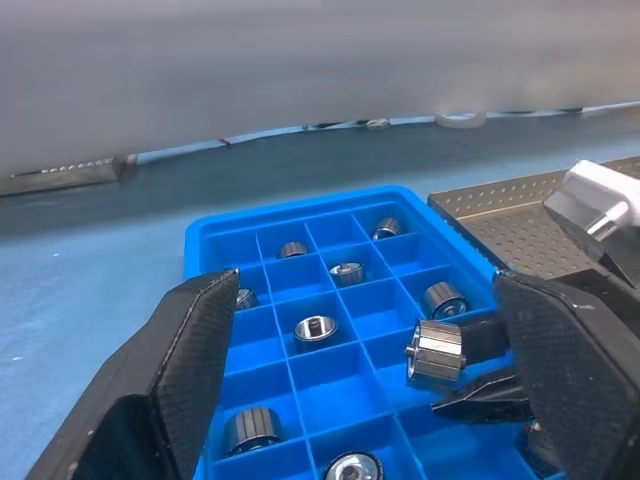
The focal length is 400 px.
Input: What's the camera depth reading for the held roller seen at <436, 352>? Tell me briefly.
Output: 19.9 cm or so.
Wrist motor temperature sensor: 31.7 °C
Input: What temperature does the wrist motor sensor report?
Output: 31.7 °C
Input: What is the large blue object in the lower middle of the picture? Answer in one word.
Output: Tray
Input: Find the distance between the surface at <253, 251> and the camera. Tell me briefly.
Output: About 39.0 cm from the camera.
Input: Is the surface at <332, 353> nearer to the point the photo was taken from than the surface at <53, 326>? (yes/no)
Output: yes
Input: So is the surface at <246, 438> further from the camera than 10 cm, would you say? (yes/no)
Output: yes
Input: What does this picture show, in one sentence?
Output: Two dark gripper fingers reach over a blue compartmented tray holding metallic cylindrical parts, on a blue surface with a perforated metal tray to the right.
